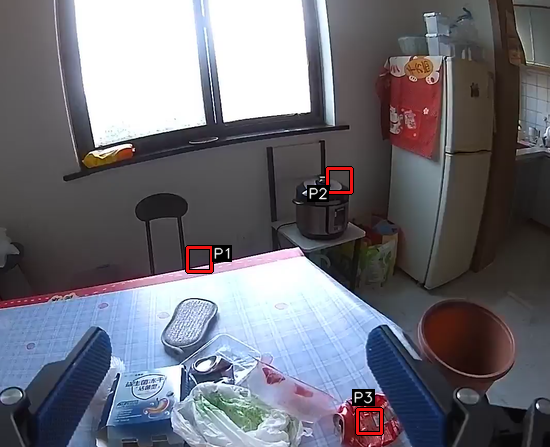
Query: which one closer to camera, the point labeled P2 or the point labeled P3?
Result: The point labeled P3
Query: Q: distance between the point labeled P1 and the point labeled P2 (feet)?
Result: Roughly 3.2 feet
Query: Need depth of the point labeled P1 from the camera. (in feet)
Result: Roughly 5.7 feet
